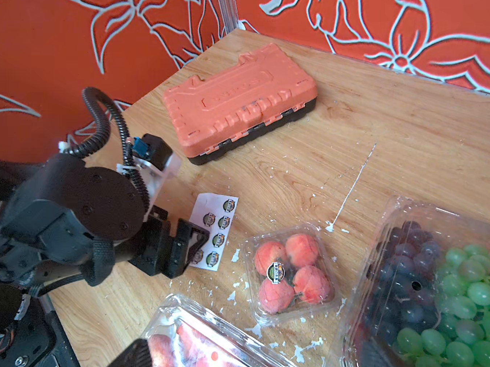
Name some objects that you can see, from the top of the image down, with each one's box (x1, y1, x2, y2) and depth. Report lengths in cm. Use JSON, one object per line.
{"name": "orange plastic toolbox", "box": [163, 43, 317, 165], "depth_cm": 43.9}
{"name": "dark purple grape bunch", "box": [366, 221, 442, 344], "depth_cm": 23.5}
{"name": "clear plastic fruit container", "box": [243, 224, 341, 326], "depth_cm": 29.2}
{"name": "red peach", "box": [285, 233, 319, 268], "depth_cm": 30.2}
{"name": "red peach", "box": [255, 241, 286, 276], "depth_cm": 30.8}
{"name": "red peach", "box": [293, 265, 334, 304], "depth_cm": 28.1}
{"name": "red peach", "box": [259, 279, 294, 314], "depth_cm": 28.1}
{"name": "red peach", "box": [177, 323, 206, 359], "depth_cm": 24.2}

